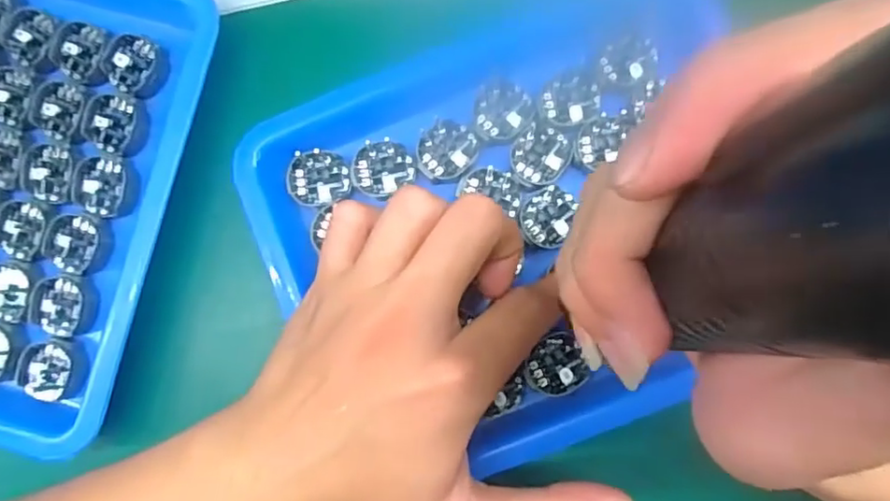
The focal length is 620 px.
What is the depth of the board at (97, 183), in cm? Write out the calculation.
Opposite edges: (101, 155), (101, 217)
Actual size ≈ 2.9 cm
Apparent size = 217 - 155 = 62 px
Distance = focal length × actual size / apparent size = 620 × 2.9 / 62 = 29.0 cm
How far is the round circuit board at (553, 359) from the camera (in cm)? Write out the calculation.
Opposite edges: (524, 378), (581, 350)
Actual size ≈ 2.7 cm
Apparent size = √((581 - 524)² + (378 - 350)²) = 64 px
Distance = focal length × actual size / apparent size = 620 × 2.7 / 64 = 26.2 cm
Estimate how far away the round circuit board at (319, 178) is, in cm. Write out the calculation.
Opposite edges: (286, 178), (350, 178)
Actual size ≈ 2.9 cm
Apparent size = 350 - 286 = 64 px
Distance = focal length × actual size / apparent size = 620 × 2.9 / 64 = 28.1 cm
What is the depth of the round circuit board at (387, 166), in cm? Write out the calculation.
Opposite edges: (351, 169), (416, 169)
Actual size ≈ 2.9 cm
Apparent size = 416 - 351 = 65 px
Distance = focal length × actual size / apparent size = 620 × 2.9 / 65 = 27.7 cm
